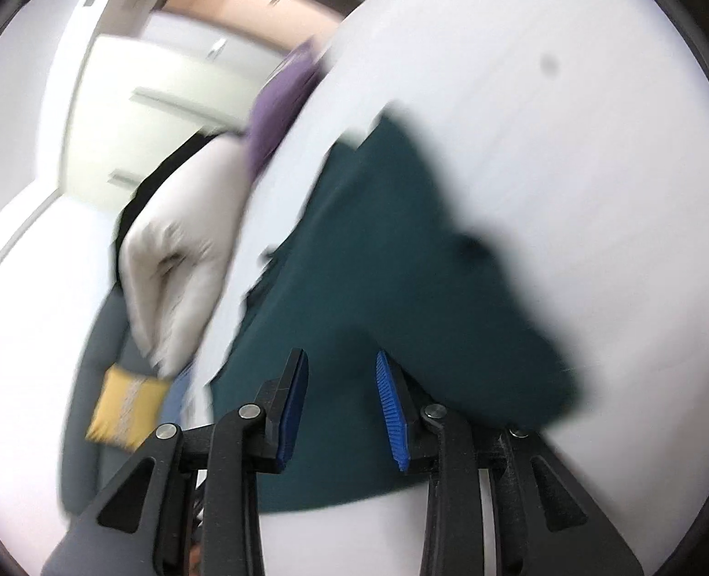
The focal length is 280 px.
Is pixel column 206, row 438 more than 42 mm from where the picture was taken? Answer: yes
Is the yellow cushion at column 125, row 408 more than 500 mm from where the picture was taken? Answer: yes
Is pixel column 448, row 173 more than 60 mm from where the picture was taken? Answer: yes
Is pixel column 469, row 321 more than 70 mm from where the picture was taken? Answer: yes
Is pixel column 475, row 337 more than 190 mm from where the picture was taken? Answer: no
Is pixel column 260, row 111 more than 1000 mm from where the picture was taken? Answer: no
